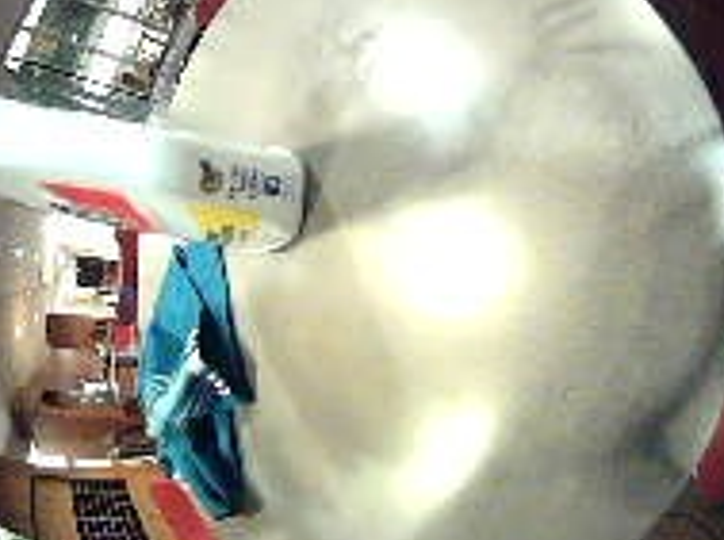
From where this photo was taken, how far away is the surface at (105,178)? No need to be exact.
84 millimeters from the camera.
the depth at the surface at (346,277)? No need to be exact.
The depth is 147 millimeters.
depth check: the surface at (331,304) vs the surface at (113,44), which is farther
That's the surface at (113,44).
